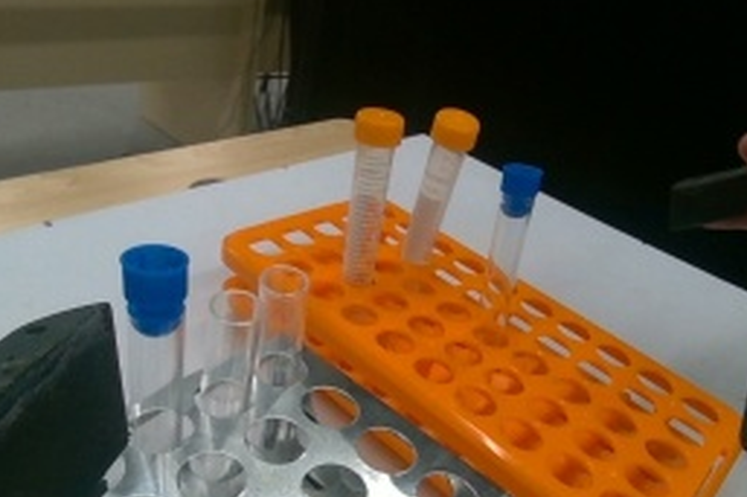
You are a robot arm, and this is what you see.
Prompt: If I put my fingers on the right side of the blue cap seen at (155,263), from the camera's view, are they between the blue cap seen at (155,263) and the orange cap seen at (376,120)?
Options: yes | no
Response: yes

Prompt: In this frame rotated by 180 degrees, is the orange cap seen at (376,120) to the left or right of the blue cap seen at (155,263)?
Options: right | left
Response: left

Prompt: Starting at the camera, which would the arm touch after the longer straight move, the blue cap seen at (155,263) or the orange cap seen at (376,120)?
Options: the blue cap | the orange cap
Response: the orange cap

